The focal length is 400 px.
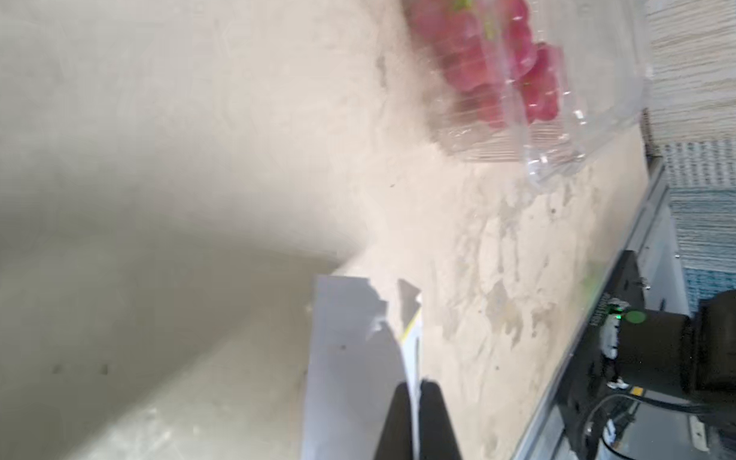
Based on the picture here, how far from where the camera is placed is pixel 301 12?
15.5cm

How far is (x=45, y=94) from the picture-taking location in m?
0.111

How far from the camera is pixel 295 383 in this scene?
0.524ft

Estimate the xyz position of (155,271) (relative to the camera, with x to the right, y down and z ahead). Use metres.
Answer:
(-0.060, 0.010, 0.129)

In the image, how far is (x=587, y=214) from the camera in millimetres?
336

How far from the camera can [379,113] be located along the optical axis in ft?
0.592

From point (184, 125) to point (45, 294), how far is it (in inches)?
2.09

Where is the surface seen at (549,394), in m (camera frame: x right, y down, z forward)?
(0.132, 0.110, 0.289)

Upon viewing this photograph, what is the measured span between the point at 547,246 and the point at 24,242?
0.915 ft

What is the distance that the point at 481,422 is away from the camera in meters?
0.236

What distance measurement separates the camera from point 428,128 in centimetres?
20.2

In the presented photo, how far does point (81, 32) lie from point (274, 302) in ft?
0.310

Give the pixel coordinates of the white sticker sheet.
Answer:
(347, 389)

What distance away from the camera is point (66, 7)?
11.2 cm

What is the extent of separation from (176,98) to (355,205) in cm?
7.5

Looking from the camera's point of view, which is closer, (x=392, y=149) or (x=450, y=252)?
(x=392, y=149)

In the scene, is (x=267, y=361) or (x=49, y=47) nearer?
(x=49, y=47)

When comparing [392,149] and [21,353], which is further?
[392,149]
